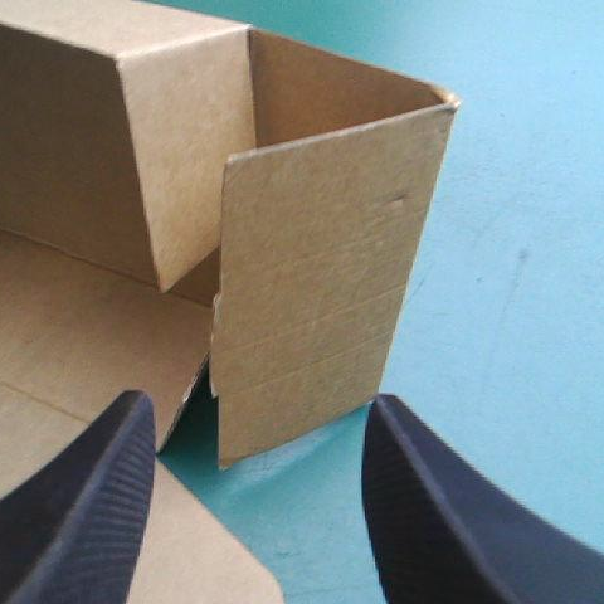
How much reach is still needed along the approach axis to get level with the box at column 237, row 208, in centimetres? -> 11.0 cm.
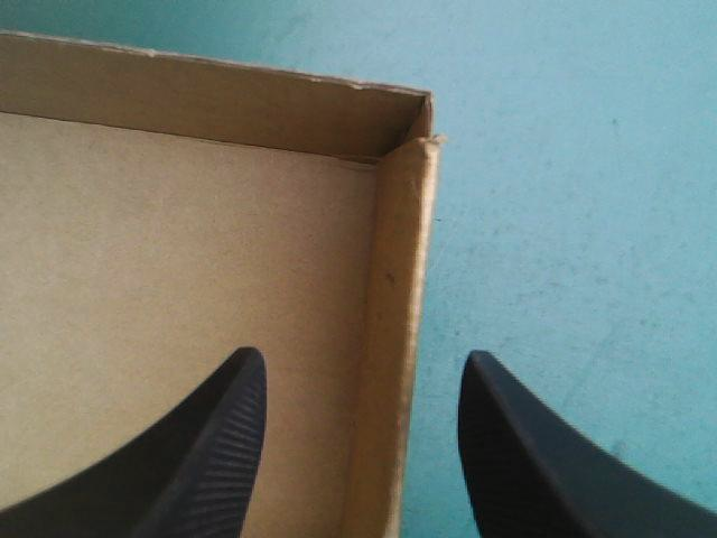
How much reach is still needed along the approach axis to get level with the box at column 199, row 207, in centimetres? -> 11.9 cm.
